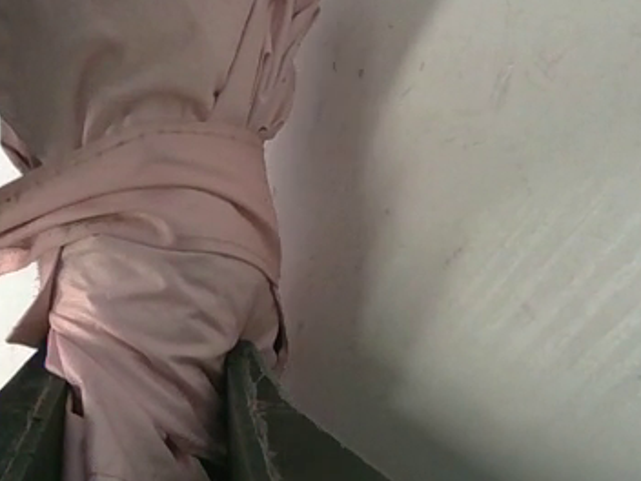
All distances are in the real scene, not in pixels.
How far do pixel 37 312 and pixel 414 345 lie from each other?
63mm

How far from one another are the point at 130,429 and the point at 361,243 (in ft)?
0.19

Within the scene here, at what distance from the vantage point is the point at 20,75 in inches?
4.80

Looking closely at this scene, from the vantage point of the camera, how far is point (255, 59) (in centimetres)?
13.5

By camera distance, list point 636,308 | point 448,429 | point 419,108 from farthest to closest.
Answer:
point 419,108 > point 448,429 > point 636,308

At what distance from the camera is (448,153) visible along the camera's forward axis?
0.14 m

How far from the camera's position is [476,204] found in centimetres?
12.8

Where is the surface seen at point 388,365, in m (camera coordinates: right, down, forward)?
(0.011, 0.021, 0.138)

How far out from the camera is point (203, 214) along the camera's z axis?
0.13m

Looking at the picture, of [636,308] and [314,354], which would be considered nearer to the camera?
[636,308]

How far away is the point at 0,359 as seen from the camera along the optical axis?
1.422ft

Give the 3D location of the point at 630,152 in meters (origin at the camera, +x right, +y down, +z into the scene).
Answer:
(0.038, -0.011, 0.107)

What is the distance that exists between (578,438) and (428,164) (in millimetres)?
53

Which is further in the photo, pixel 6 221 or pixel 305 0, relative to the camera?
pixel 305 0

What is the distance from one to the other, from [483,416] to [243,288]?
4.2 centimetres

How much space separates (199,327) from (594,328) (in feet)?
0.18

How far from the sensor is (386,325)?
0.14 metres

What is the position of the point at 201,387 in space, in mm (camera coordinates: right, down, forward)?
(-19, 23, 122)

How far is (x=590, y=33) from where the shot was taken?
0.12 m

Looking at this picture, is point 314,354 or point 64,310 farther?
point 314,354

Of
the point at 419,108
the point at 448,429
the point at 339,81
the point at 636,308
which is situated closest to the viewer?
the point at 636,308

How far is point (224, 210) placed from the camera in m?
0.13

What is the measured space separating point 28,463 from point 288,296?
0.09 meters
